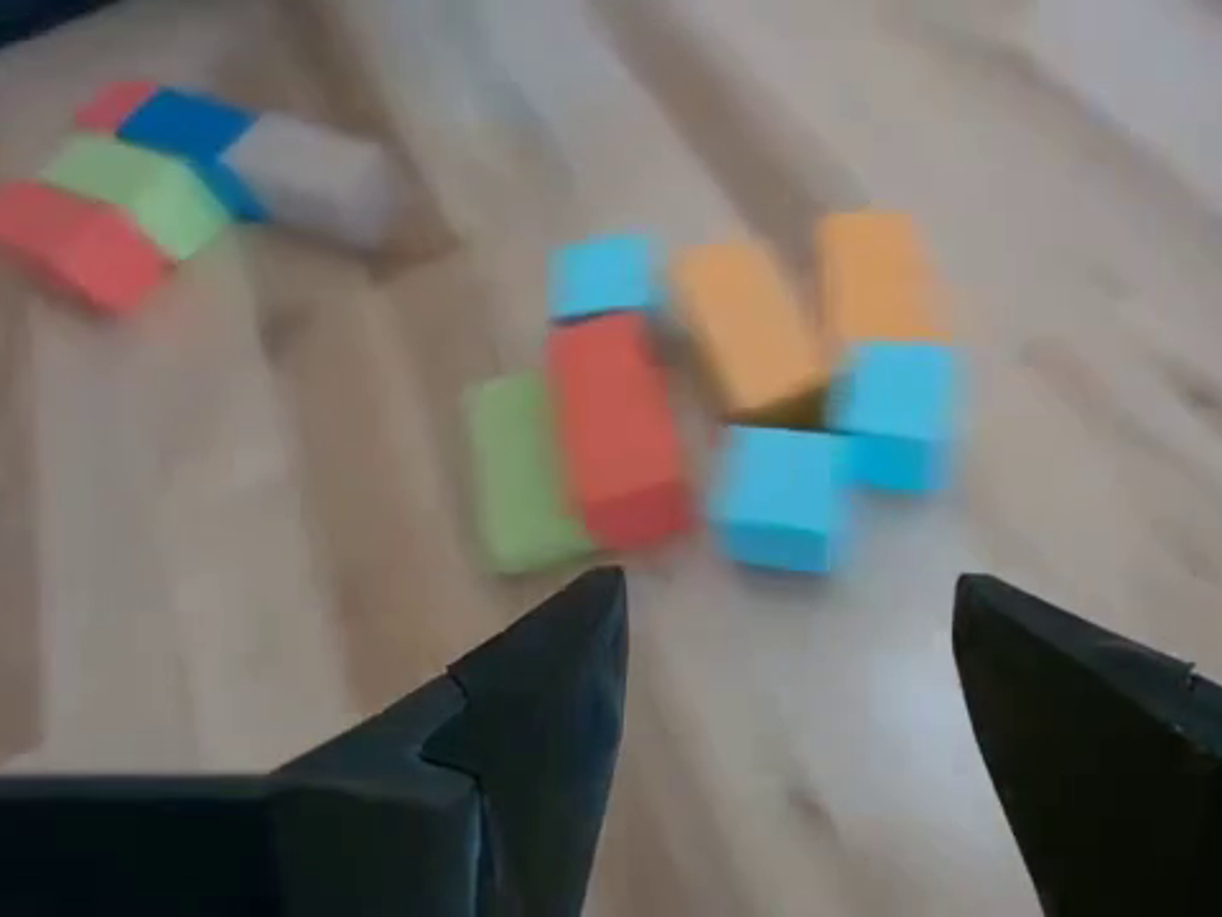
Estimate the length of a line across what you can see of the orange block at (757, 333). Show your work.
Physical span ≈ 3.0 cm
Edge pixels: (701, 358), (799, 316)
Span in pixels = √((799 − 701)² + (358 − 316)²) = 107 px
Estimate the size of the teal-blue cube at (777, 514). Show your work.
Physical span ≈ 3.5 cm
Edge pixels: (773, 567), (785, 432)
Span in pixels = √((785 − 773)² + (567 − 432)²) = 136 px
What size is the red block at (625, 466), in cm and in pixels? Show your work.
Physical span ≈ 6.7 cm
Edge pixels: (598, 319), (640, 547)
Span in pixels = √((640 − 598)² + (547 − 319)²) = 232 px
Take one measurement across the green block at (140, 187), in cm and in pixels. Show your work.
Physical span ≈ 7.0 cm
Edge pixels: (67, 144), (218, 234)
Span in pixels = √((218 − 67)² + (234 − 144)²) = 176 px
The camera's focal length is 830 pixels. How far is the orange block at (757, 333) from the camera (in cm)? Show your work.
Depth = focal length × physical span ÷ span in pixels = 830 × 3.0 ÷ 107 = 23.3 cm
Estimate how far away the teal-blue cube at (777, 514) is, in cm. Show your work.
Depth = focal length × physical span ÷ span in pixels = 830 × 3.5 ÷ 136 = 21.4 cm
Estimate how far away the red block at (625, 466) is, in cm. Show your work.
Depth = focal length × physical span ÷ span in pixels = 830 × 6.7 ÷ 232 = 24.0 cm
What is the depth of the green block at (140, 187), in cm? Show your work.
Depth = focal length × physical span ÷ span in pixels = 830 × 7.0 ÷ 176 = 33.0 cm
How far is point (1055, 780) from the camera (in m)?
0.08
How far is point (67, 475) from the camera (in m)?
0.29
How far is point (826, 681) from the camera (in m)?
0.21
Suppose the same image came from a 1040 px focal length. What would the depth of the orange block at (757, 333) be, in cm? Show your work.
Depth = focal length × physical span ÷ span in pixels = 1040 × 3.0 ÷ 107 = 29.2 cm
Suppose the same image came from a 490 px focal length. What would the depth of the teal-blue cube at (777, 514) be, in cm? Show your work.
Depth = focal length × physical span ÷ span in pixels = 490 × 3.5 ÷ 136 = 12.6 cm
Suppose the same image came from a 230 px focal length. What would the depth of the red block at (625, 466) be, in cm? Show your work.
Depth = focal length × physical span ÷ span in pixels = 230 × 6.7 ÷ 232 = 6.6 cm
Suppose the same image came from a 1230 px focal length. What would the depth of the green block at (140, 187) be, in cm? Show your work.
Depth = focal length × physical span ÷ span in pixels = 1230 × 7.0 ÷ 176 = 48.9 cm
